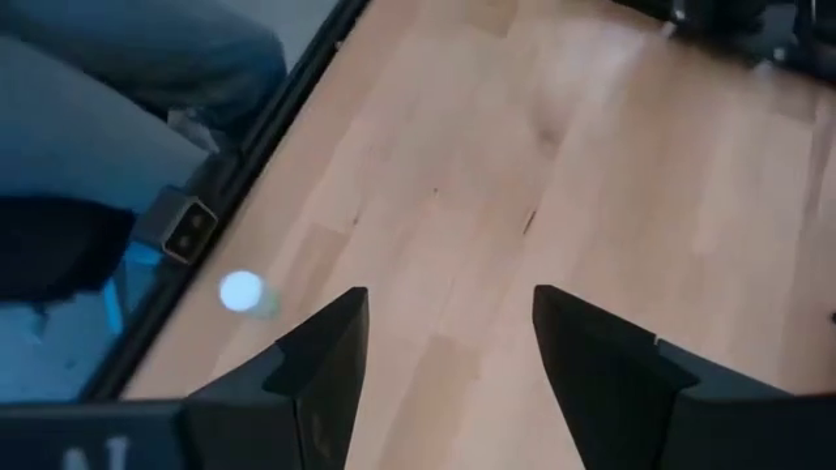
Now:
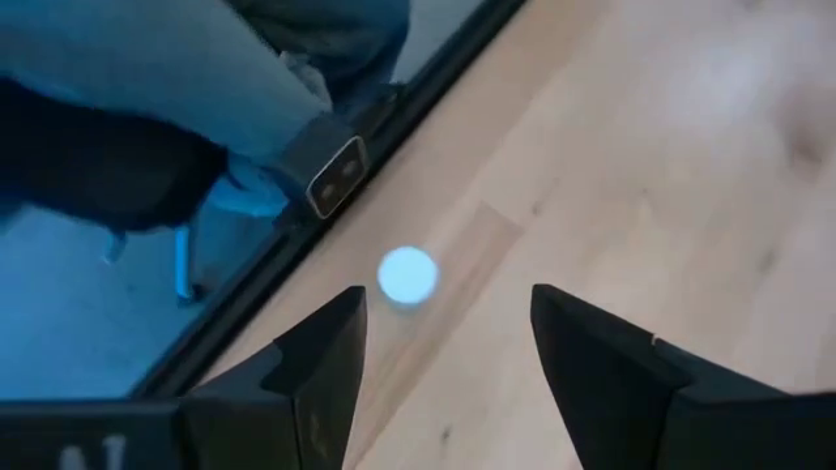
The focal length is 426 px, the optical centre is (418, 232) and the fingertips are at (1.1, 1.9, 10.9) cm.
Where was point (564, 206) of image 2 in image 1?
[377, 213]
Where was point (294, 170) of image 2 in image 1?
[149, 233]
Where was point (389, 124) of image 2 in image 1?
[235, 178]
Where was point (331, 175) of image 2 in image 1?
[183, 230]
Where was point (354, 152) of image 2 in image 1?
[198, 209]
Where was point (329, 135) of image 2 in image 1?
[171, 202]
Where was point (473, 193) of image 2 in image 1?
[304, 219]
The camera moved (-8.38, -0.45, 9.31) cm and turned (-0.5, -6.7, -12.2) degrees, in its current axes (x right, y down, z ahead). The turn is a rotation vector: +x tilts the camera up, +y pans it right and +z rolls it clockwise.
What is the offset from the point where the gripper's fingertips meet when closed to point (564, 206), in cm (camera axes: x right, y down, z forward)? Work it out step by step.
Match in image 1: (377, 213)
Lens distortion: small
Without the rotation = (377, 213) rotated by (0.5, 6.7, 12.2) degrees = (432, 206)
Shift in x = 432 - 564 = -132 px
Pixels from centre = 432 - 418 = 14 px
Depth = (focal length * move right - pixels from centre * move ahead) / shift = (426 * (-8.38) - 14 * 9.31) / (-132) = (-3569.88 - 130.34) / (-132) = -3700.22 / (-132) = 28.0 cm
Right of the camera = (x - centre x) * depth / focal length = (564 - 418) * 28.0 / 426 = 9.6 cm
Down from the camera = (y - centre y) * depth / focal length = (206 - 232) * 28.0 / 426 = -1.7 cm
Offset = (right, down, depth) - fingertips = (9.6, -1.7, 28.0) - (1.1, 1.9, 10.9) = (8.5, -3.6, 17.1) cm
Between the fingers? no
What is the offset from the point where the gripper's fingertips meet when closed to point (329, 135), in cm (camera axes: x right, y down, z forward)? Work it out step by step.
Match in image 1: (171, 202)
Lens distortion: small
Without the rotation = (171, 202) rotated by (0.5, 6.7, 12.2) degrees = (244, 156)
Shift in x = 244 - 329 = -85 px
Pixels from centre = 244 - 418 = -174 px
Depth = (focal length * move right - pixels from centre * move ahead) / shift = (426 * (-8.38) - (-174) * 9.31) / (-85) = (-3569.88 - (-1619.94)) / (-85) = -1949.94 / (-85) = 22.9 cm
Right of the camera = (x - centre x) * depth / focal length = (329 - 418) * 22.9 / 426 = -4.8 cm
Down from the camera = (y - centre y) * depth / focal length = (135 - 232) * 22.9 / 426 = -5.2 cm
Offset = (right, down, depth) - fingertips = (-4.8, -5.2, 22.9) - (1.1, 1.9, 10.9) = (-5.9, -7.1, 12.0) cm
Between the fingers? no
